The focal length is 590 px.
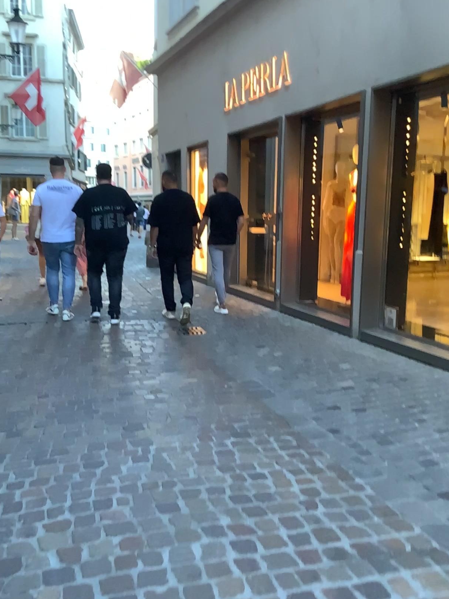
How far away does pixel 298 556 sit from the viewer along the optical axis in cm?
217

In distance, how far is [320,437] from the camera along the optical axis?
3.39 m

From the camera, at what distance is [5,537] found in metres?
2.28

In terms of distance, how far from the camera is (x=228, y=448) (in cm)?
321

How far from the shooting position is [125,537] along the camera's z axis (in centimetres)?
227

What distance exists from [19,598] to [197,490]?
963 millimetres

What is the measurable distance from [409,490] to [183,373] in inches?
86.7

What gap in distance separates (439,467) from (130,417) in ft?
5.86

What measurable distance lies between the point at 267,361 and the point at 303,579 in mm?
2890

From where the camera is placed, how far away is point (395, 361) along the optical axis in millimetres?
4648

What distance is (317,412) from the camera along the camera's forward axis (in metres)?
3.82

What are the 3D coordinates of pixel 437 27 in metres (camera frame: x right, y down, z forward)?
(1.61, -2.06, 4.49)

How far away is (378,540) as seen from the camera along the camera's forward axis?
2.32 metres

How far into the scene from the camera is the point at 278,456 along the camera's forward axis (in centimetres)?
311

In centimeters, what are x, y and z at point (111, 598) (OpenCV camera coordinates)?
(-36, 96, 191)

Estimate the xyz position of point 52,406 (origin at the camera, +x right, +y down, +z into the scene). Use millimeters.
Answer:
(-1102, 688, 3814)
